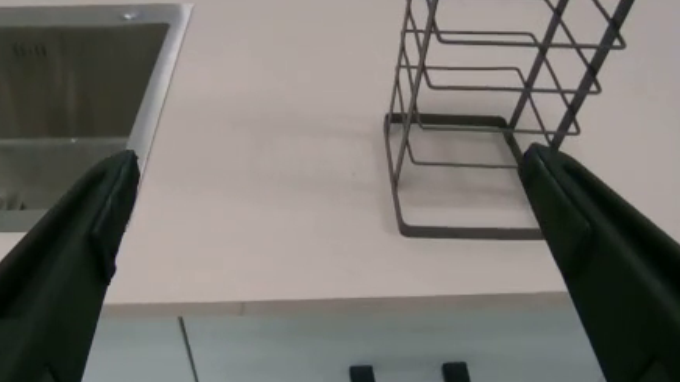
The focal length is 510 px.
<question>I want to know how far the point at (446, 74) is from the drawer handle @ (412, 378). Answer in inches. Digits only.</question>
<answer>12.6</answer>
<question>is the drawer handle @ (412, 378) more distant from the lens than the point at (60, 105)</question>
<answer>Nope.</answer>
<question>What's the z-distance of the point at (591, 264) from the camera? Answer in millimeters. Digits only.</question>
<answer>105</answer>
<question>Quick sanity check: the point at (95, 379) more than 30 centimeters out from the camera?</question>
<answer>Yep.</answer>
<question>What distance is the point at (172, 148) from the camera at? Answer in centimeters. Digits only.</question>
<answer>44.1</answer>
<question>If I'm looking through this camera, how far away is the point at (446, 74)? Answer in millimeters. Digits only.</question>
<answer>573</answer>
